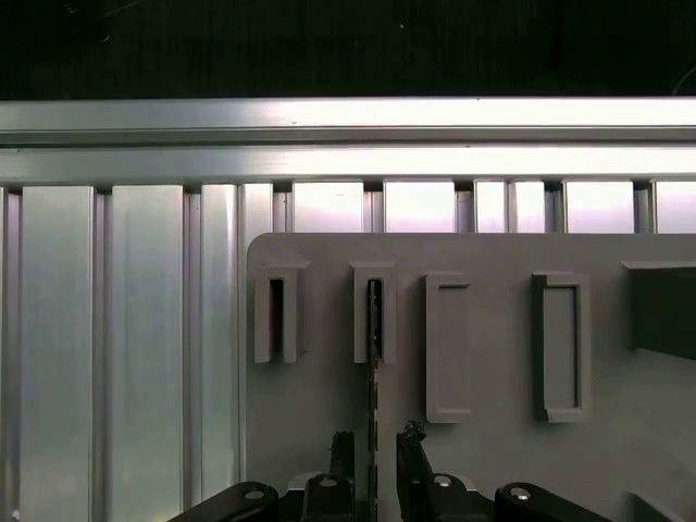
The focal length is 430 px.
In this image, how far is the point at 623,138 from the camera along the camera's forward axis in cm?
19.0

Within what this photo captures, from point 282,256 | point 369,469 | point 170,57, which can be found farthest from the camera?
point 170,57

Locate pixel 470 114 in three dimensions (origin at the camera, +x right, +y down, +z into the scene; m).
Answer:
(0.054, -0.067, 0.189)

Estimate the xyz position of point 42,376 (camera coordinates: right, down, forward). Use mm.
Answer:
(-132, 48, 185)

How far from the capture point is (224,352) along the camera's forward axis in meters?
0.185

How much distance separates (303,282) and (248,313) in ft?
0.090

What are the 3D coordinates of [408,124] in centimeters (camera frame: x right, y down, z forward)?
(2.7, -6.2, 18.8)

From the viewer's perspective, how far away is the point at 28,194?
0.187m

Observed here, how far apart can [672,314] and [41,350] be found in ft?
0.836

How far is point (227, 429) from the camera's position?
0.184 m

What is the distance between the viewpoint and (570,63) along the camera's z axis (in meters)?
1.021

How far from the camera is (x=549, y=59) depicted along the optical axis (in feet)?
3.347

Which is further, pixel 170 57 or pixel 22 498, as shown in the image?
pixel 170 57

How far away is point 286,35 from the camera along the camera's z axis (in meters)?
1.010

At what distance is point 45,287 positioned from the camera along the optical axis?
0.186 meters

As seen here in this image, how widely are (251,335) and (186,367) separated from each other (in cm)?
3.3

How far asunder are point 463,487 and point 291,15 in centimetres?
112.2

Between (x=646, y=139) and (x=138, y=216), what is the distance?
0.746 feet

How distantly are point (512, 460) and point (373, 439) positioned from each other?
63 mm

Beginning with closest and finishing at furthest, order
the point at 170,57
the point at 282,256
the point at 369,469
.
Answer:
the point at 369,469, the point at 282,256, the point at 170,57

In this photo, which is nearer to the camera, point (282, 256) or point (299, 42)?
point (282, 256)

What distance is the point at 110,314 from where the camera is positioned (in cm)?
18.6

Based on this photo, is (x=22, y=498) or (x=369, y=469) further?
(x=22, y=498)
